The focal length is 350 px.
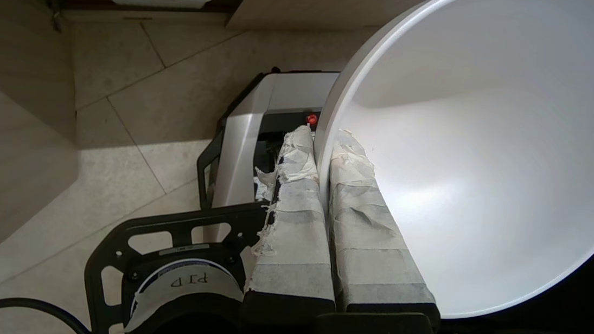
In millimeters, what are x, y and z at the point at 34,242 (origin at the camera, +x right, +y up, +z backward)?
(-758, -217, -1001)

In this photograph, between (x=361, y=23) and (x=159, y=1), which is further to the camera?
(x=361, y=23)

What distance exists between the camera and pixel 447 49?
0.122m

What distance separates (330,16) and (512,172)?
2.819 ft

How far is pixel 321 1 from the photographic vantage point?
30.14 inches

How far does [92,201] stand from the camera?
1.028 meters

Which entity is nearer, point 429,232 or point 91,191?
point 429,232

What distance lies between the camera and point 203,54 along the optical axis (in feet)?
3.396

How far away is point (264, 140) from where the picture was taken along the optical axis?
35.85 inches

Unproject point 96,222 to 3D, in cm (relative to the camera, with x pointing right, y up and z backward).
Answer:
(-60.1, -16.7, -104.3)

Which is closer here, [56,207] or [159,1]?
[159,1]

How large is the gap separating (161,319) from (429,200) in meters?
0.168

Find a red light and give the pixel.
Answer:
(311, 119)

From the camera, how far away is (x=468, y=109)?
14.5 cm

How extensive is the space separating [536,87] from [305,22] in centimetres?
91.7

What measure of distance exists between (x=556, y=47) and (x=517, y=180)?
0.055 m

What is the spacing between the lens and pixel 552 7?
109 millimetres

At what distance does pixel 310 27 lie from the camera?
1063mm
